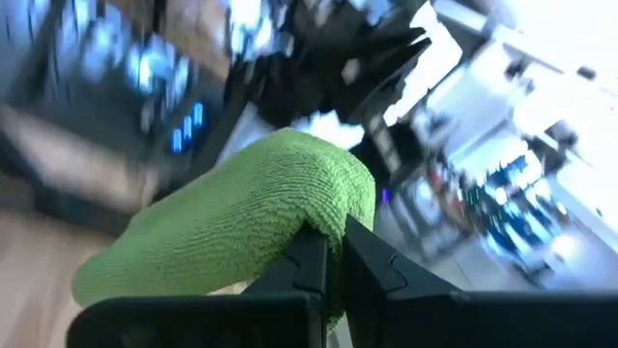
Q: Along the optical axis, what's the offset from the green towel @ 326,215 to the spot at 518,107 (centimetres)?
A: roughly 371 centimetres
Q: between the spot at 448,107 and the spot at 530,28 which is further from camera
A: the spot at 448,107
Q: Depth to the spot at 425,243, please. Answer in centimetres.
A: roughly 375 centimetres
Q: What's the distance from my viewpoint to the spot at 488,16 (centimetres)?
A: roughly 378 centimetres
